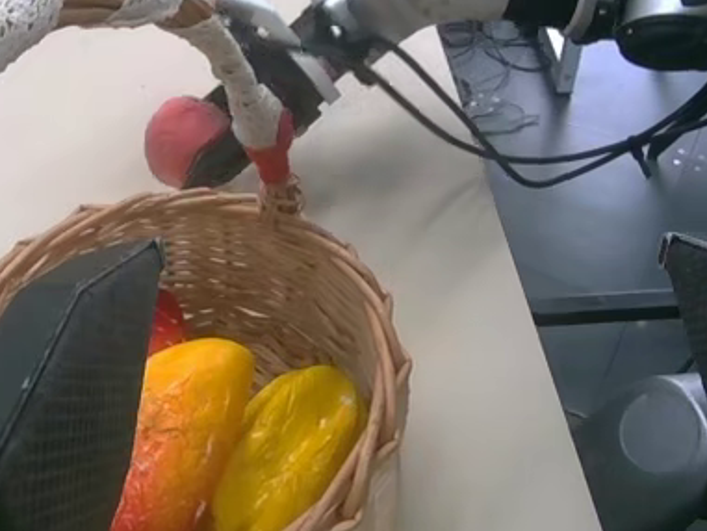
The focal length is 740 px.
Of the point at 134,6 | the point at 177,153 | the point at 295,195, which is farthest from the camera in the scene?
the point at 177,153

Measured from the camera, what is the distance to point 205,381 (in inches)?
11.54

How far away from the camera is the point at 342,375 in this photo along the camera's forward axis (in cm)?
32.8

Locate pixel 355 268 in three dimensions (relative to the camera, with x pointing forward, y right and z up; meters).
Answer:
(0.315, 0.000, -0.001)

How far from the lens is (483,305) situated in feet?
1.39

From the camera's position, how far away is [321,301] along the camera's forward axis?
1.131 feet

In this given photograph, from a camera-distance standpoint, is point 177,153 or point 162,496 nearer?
point 162,496

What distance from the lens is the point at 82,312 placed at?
0.243 ft

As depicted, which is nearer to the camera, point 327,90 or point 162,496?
point 162,496

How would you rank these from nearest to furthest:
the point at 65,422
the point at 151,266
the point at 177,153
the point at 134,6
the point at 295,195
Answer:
the point at 65,422
the point at 151,266
the point at 134,6
the point at 295,195
the point at 177,153

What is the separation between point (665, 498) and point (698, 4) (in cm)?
28.2

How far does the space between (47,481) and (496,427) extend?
1.081ft

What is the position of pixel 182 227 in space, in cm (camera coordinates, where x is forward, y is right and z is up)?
(35.8, -8.4, 1.9)

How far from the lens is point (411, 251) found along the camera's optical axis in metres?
0.45

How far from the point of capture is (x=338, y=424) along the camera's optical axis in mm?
310

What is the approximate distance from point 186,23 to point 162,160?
0.23 meters

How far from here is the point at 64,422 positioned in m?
0.07

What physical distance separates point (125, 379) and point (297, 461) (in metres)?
0.23

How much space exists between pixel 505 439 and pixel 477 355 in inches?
1.95

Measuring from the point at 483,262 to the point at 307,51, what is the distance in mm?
164

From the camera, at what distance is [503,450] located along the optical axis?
1.204 ft

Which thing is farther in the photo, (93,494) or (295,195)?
(295,195)

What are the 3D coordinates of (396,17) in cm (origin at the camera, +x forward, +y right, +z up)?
(42.1, 2.4, 14.5)
